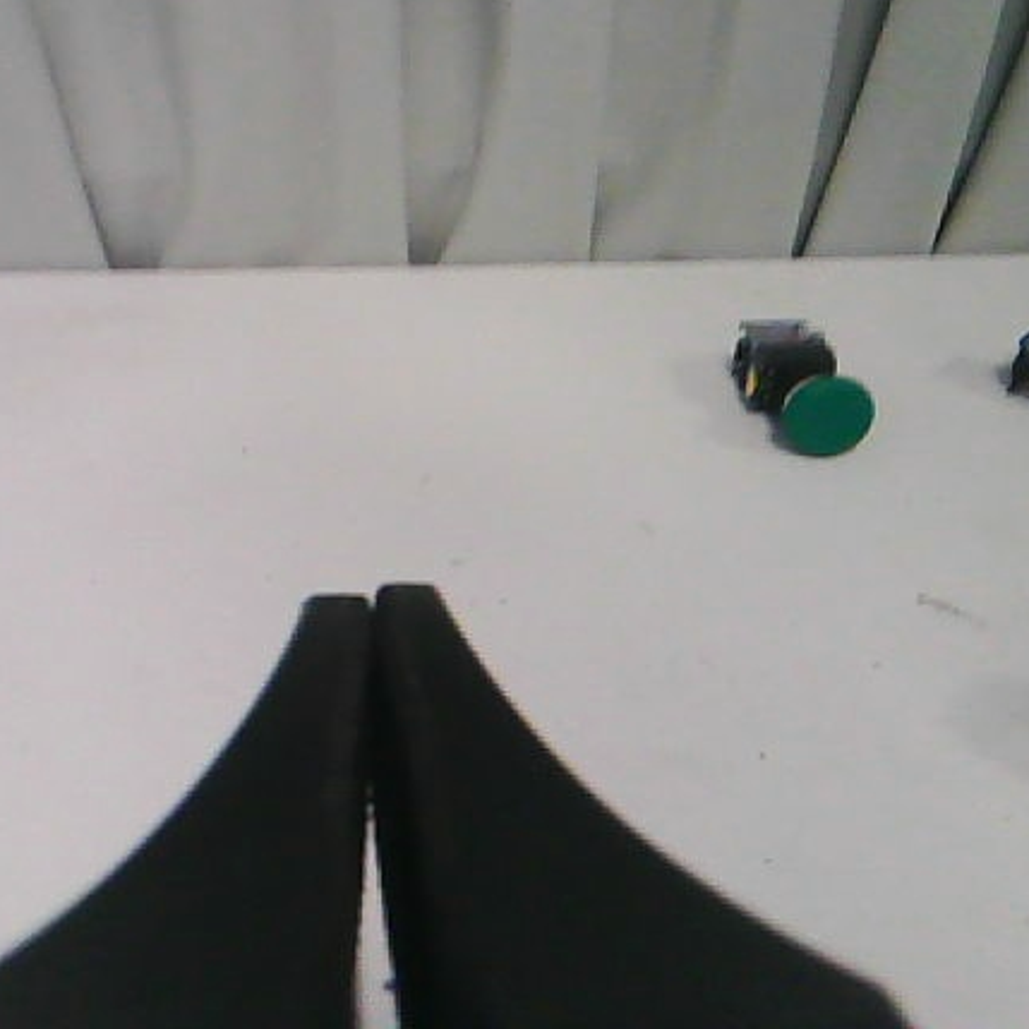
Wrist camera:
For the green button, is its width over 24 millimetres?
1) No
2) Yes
2
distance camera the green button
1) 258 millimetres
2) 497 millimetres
2
